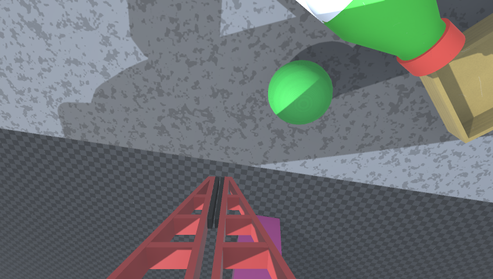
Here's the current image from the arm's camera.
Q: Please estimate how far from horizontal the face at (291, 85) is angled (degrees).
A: 37°
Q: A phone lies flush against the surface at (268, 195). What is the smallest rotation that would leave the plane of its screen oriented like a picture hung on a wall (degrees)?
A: 90°
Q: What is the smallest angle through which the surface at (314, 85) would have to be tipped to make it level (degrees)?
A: 35°
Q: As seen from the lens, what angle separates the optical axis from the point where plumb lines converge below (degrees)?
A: 29°
